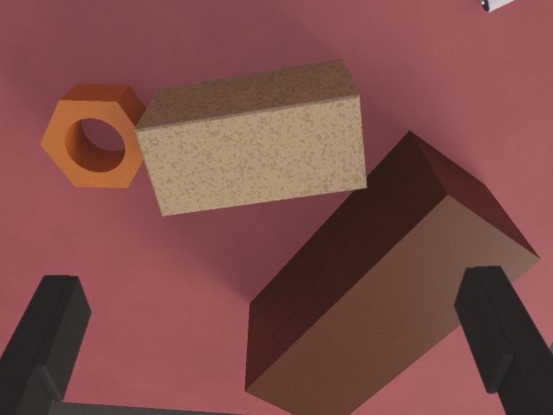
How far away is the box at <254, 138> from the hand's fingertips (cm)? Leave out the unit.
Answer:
6.2
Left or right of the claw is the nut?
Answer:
left
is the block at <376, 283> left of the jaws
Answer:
no
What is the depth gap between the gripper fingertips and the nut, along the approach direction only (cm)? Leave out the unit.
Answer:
9.4
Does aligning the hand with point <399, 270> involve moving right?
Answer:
yes
